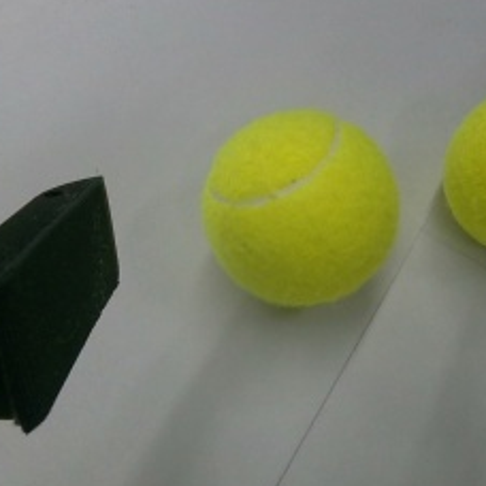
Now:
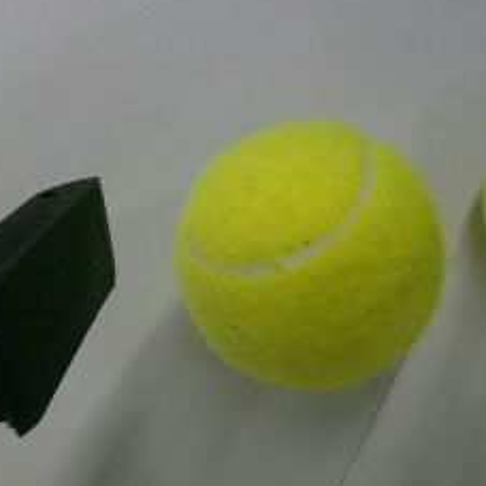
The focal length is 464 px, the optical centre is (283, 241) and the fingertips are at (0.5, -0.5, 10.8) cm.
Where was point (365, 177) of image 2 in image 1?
[334, 140]
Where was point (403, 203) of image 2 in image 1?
[362, 158]
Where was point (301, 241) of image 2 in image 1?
[289, 179]
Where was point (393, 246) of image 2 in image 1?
[353, 183]
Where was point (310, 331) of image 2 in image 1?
[296, 242]
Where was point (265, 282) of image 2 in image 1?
[265, 208]
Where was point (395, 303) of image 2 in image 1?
[356, 225]
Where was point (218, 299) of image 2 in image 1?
[233, 225]
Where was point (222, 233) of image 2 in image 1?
[236, 179]
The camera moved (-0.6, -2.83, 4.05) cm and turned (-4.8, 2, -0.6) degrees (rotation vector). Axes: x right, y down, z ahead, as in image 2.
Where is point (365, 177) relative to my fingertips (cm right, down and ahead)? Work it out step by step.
In image 1: (334, 140)
Lens distortion: small
Corrected for the turn = (334, 140) rotated by (4.8, -2, 0.6) degrees = (320, 99)
Disparity in y = 99 - 177 = -78 px
Pixels from centre = 99 - 241 = -142 px
Depth = (focal length * move down - pixels from centre * move ahead) / disparity = (464 * (-2.83) - (-142) * 4.05) / (-78) = (-1313.12 - (-575.1)) / (-78) = -738.02 / (-78) = 9.5 cm
Right of the camera = (x - centre x) * depth / focal length = (365 - 283) * 9.5 / 464 = 1.7 cm
Down from the camera = (y - centre y) * depth / focal length = (177 - 241) * 9.5 / 464 = -1.3 cm
From the fingertips = (right, down, depth) - fingertips = (1.7, -1.3, 9.5) - (0.5, -0.5, 10.8) = (1.2, -0.8, -1.3) cm
If I closed now, would that point be between the fingertips? maybe
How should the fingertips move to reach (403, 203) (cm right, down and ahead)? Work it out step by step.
In image 1: (362, 158)
Lens distortion: small
Corrected for the turn = (362, 158) rotated by (4.8, -2, 0.6) degrees = (348, 119)
Disparity in y = 119 - 203 = -84 px
Pixels from centre = 119 - 241 = -122 px
Depth = (focal length * move down - pixels from centre * move ahead) / disparity = (464 * (-2.83) - (-122) * 4.05) / (-84) = (-1313.12 - (-494.1)) / (-84) = -819.02 / (-84) = 9.8 cm
Right of the camera = (x - centre x) * depth / focal length = (403 - 283) * 9.8 / 464 = 2.5 cm
Down from the camera = (y - centre y) * depth / focal length = (203 - 241) * 9.8 / 464 = -0.8 cm
From the fingertips = (right, down, depth) - fingertips = (2.5, -0.8, 9.8) - (0.5, -0.5, 10.8) = (2.0, -0.3, -1.0) cm
If I closed now, would that point be between the fingertips? maybe
